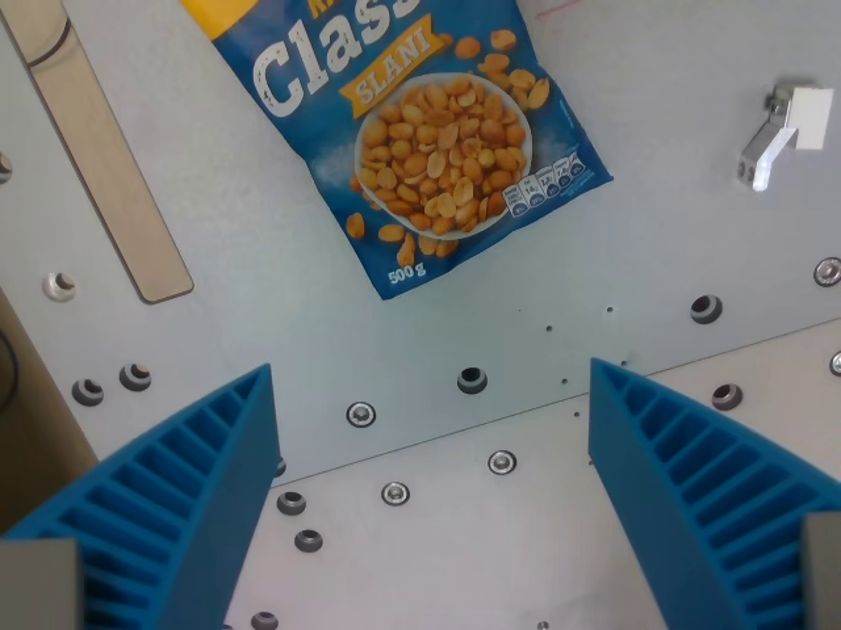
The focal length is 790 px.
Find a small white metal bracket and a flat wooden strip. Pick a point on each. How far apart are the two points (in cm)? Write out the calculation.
Small white metal bracket: pixel (785, 131), depth ~ 39.3 cm
Flat wooden strip: pixel (99, 158), depth ~ 41.3 cm
Offset in the image plane ~ 34.5 cm
Depth offset = 41.3 - 39.3 = 2.0 cm
Total distance = sqrt(offset in the image plane**2 + depth offset**2) = sqrt(34.5**2 + 2.0**2) = 34.6 cm
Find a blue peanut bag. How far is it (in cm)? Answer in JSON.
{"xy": [421, 118], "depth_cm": 38.5}
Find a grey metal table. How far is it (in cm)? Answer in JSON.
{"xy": [263, 289], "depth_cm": 44.7}
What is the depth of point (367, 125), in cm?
38.8
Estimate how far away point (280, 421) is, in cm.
48.5
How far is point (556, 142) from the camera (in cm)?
39.1
